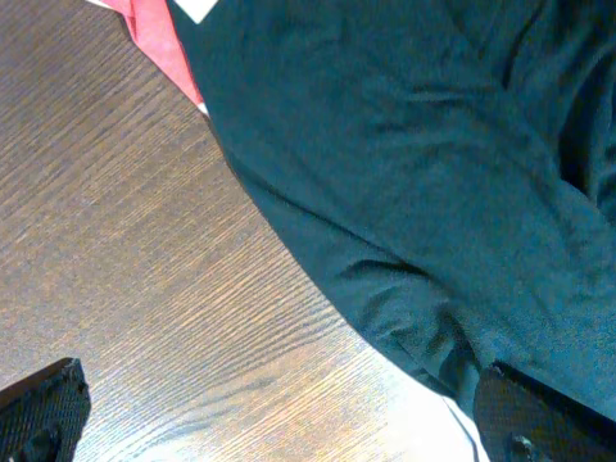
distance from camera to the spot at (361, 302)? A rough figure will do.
10 inches.
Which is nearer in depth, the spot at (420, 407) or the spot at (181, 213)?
The spot at (181, 213).
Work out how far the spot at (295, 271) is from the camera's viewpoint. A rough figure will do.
10 inches.
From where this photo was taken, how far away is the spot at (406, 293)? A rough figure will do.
10 inches.
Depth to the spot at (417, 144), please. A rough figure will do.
10 inches.
